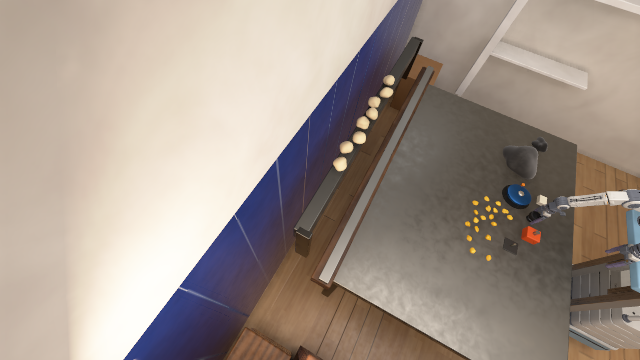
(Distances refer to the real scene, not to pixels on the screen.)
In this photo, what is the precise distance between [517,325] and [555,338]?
0.21m

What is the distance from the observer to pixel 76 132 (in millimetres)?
370

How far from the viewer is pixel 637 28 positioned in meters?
2.32

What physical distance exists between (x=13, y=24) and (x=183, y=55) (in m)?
0.22

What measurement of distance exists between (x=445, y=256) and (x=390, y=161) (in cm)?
71.8

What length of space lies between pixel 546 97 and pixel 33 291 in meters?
4.12

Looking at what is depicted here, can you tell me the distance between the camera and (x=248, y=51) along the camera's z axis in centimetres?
62.5

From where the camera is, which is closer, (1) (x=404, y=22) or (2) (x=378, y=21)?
(2) (x=378, y=21)

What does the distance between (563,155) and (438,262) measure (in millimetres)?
1540

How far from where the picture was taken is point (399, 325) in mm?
2250

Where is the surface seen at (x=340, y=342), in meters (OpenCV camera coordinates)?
(0.162, 1.281, 2.156)

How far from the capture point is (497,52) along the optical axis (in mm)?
2743

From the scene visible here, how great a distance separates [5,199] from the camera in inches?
13.04

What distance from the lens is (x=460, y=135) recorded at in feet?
7.42

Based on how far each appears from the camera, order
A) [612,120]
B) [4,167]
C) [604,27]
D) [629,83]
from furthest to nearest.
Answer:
[612,120] → [629,83] → [604,27] → [4,167]

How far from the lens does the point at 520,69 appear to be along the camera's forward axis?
116.95 inches

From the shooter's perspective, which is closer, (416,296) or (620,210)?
(416,296)

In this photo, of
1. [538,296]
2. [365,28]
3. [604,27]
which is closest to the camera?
[365,28]

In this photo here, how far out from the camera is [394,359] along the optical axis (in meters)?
2.13

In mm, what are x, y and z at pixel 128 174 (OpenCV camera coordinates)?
(-336, -10, 479)

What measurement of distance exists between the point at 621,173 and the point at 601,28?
186.2 centimetres

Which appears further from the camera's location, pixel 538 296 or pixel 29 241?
pixel 538 296

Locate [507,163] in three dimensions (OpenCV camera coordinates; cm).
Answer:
(143.7, -12.6, 209.5)
